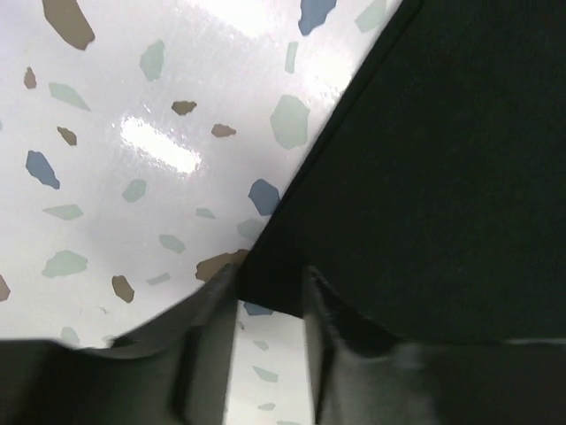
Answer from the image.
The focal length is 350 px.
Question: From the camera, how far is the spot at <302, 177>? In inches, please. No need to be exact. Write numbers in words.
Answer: five inches

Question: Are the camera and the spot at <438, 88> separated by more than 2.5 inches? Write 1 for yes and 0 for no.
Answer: 1

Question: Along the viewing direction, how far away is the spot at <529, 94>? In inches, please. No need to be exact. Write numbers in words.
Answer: five inches

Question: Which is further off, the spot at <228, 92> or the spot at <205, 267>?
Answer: the spot at <205, 267>

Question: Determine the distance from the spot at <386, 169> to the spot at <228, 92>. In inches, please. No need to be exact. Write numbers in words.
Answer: three inches

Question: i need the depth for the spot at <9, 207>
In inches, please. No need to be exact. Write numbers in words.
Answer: five inches

